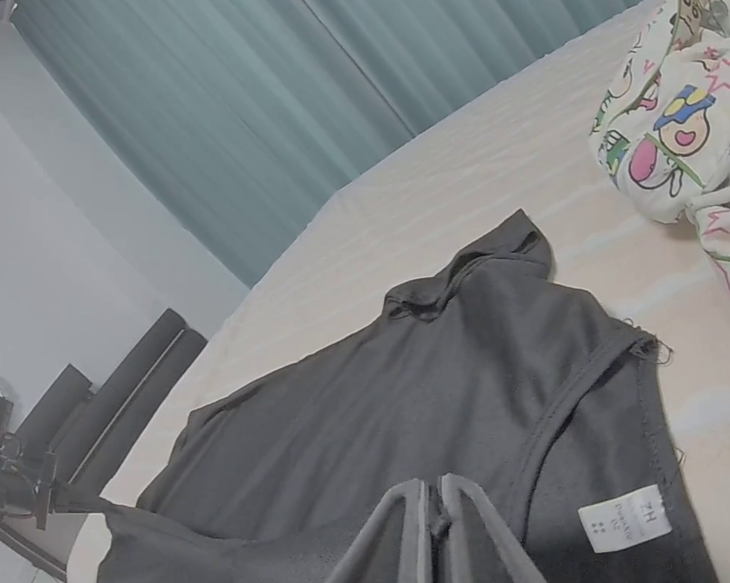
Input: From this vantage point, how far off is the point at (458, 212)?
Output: ~1.5 feet
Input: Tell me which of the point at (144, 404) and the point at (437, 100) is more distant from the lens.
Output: the point at (144, 404)
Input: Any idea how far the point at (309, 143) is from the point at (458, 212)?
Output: ~5.1 feet
